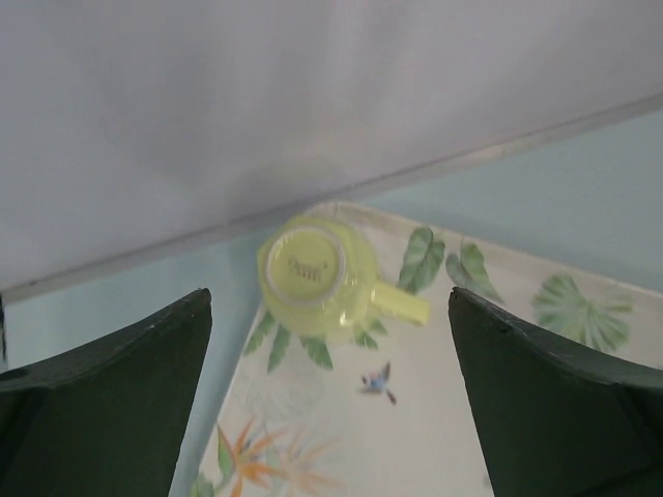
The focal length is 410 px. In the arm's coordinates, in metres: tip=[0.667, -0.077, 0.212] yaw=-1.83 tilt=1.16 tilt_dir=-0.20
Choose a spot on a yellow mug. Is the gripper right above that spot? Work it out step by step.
Yellow mug: at (323, 289)
Going straight down, the gripper lands at: (353, 322)
Error right in the picture ~ -0.015 m
Error up in the picture ~ 0.017 m
Picture right, in the arm's axes = (cos(yaw), sin(yaw)) = (cos(-1.83), sin(-1.83)) = (-0.256, -0.967)
Picture up, in the arm's axes = (-sin(yaw), cos(yaw)) = (0.967, -0.256)
Move = error right * picture right + error up * picture up = -0.015 * (-0.256, -0.967) + 0.017 * (0.967, -0.256) = (0.020, 0.010) m
Goal = tip + move = (0.667, -0.077) + (0.020, 0.010) = (0.687, -0.067) m
Length of the move = sqrt(0.020**2 + 0.010**2) = 0.022 m
Lined up (within 0.02 m)? 0.022 >= 0.02, so no
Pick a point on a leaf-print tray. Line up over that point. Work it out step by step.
Leaf-print tray: at (365, 418)
Going straight down, the gripper lands at: (353, 322)
Error right in the picture ~ -0.002 m
Error up in the picture ~ -0.065 m
Picture right, in the arm's axes = (cos(yaw), sin(yaw)) = (cos(-1.83), sin(-1.83)) = (-0.256, -0.967)
Picture up, in the arm's axes = (-sin(yaw), cos(yaw)) = (0.967, -0.256)
Move = error right * picture right + error up * picture up = -0.002 * (-0.256, -0.967) + (-0.065) * (0.967, -0.256) = (-0.062, 0.019) m
Goal = tip + move = (0.667, -0.077) + (-0.062, 0.019) = (0.605, -0.058) m
Length of the move = sqrt((-0.062)**2 + 0.019**2) = 0.065 m
Lined up before moving (within 0.02 m)? 0.065 >= 0.02, so no
